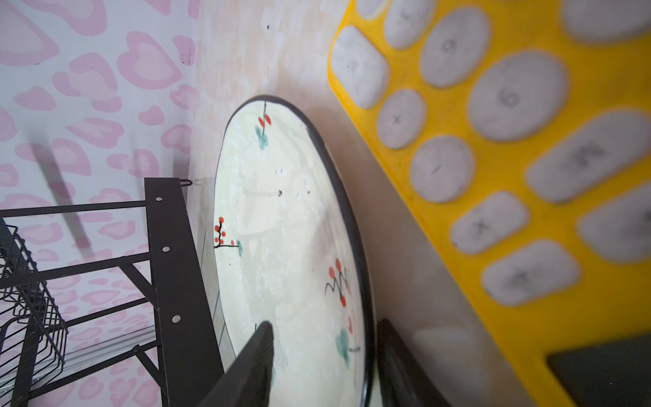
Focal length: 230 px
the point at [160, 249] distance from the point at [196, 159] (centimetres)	14.4
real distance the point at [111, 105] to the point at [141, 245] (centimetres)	34.6
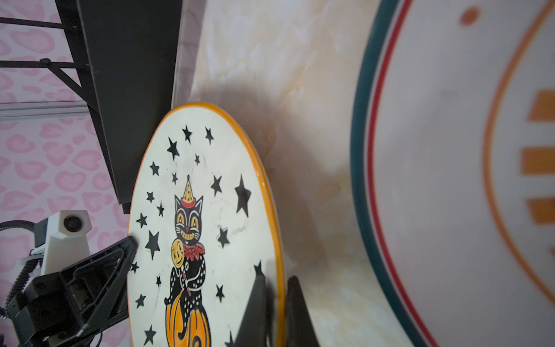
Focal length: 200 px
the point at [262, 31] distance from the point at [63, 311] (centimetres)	29.7
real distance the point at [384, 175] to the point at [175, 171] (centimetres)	15.6
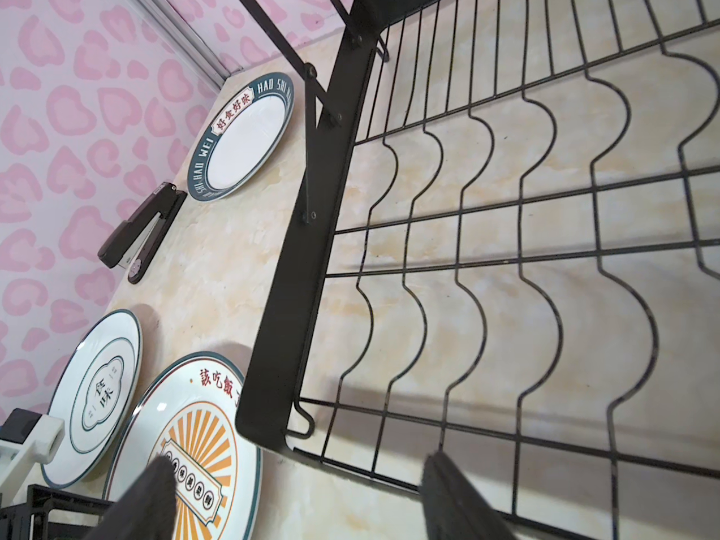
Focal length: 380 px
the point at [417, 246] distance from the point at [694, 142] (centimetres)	15.2
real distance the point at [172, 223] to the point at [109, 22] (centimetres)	34.5
